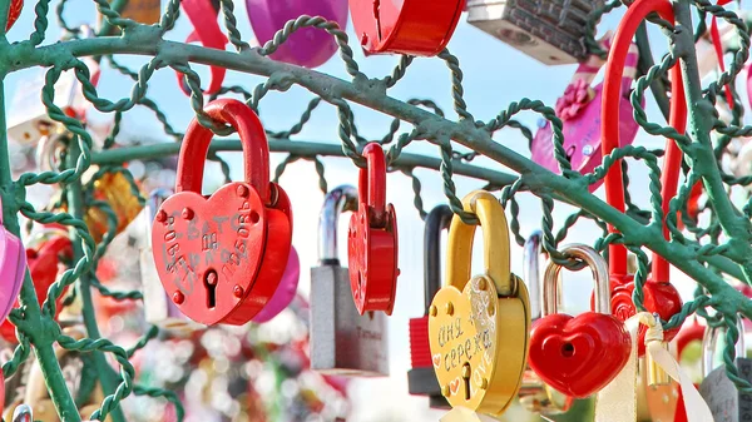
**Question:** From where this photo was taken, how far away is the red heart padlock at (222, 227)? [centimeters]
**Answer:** 111.6 centimeters

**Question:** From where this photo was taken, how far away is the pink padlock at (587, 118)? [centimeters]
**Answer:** 148.1 centimeters

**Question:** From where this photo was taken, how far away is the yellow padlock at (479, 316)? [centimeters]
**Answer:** 111.5 centimeters

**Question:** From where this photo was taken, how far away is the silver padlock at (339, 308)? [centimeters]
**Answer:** 142.7 centimeters

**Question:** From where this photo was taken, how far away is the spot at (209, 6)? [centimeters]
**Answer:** 158.6 centimeters

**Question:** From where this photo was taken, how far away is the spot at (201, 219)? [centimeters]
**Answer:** 112.6 centimeters

